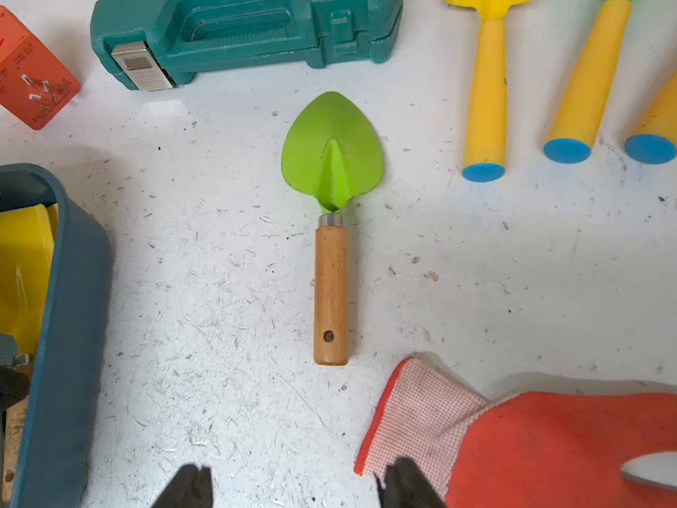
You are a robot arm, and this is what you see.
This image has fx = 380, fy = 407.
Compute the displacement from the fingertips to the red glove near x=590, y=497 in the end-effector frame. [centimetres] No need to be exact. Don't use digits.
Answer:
Right fourteen centimetres, down nine centimetres and forward six centimetres.
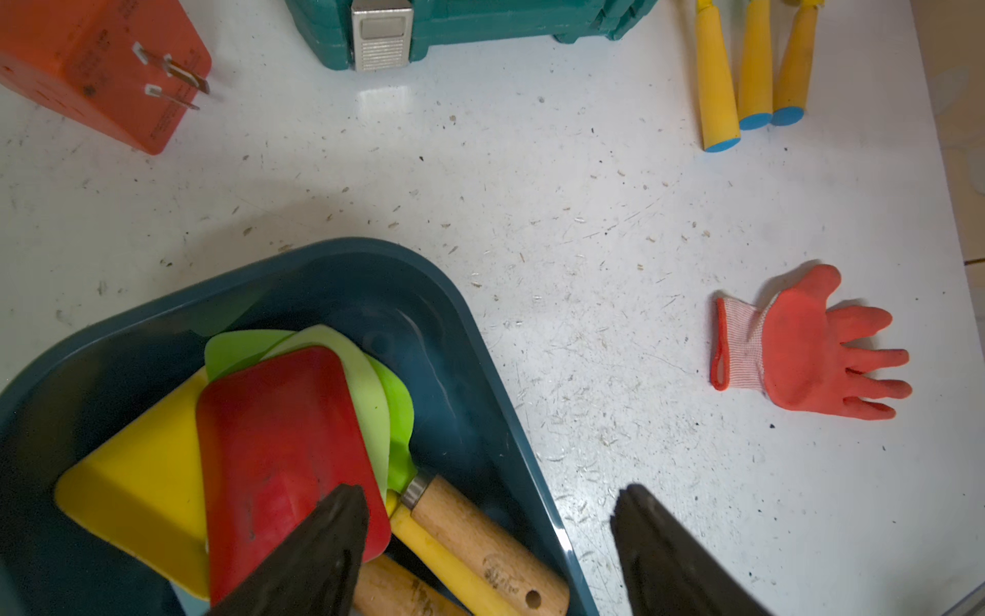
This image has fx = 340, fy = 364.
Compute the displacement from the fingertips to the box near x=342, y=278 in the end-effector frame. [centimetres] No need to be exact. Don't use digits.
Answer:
Left eight centimetres, up two centimetres and forward ten centimetres.
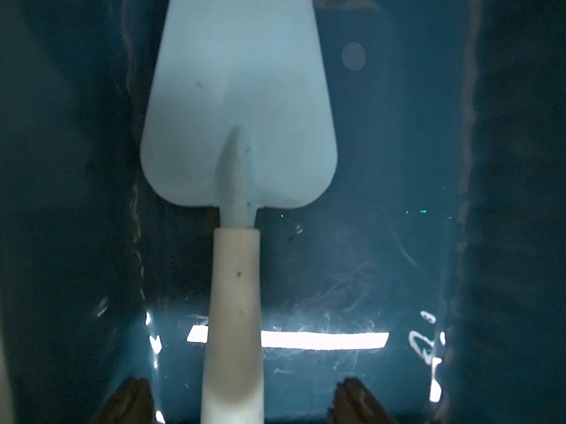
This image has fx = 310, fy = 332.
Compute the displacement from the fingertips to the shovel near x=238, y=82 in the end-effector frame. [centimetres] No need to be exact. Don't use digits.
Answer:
Left zero centimetres, up eight centimetres and forward six centimetres.
